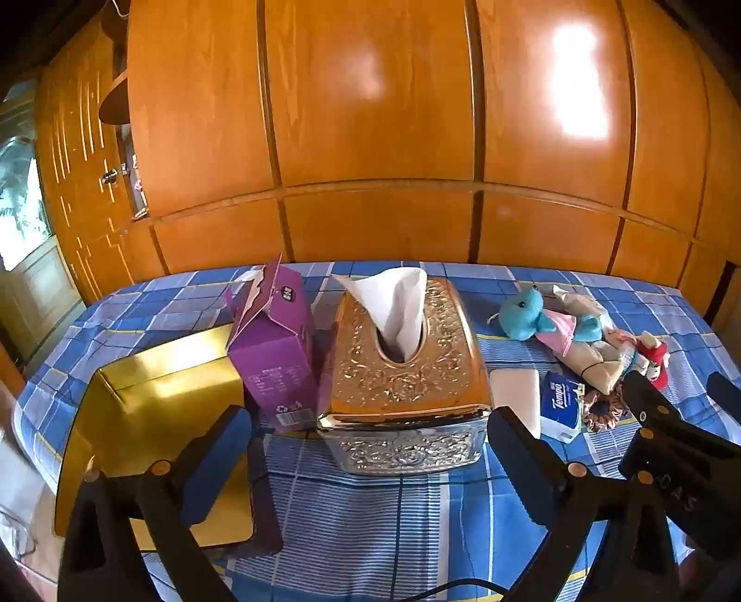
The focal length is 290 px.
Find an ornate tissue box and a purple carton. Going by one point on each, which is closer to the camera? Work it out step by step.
Ornate tissue box: at (415, 417), depth ~ 16.4 cm
Purple carton: at (268, 346), depth ~ 19.9 cm
Comparison: 16.4 < 19.9
Answer: ornate tissue box
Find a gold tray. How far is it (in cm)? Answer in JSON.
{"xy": [142, 406], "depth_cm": 29.3}
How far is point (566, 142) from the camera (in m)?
0.368
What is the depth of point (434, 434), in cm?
16.9
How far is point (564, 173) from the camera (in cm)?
40.9
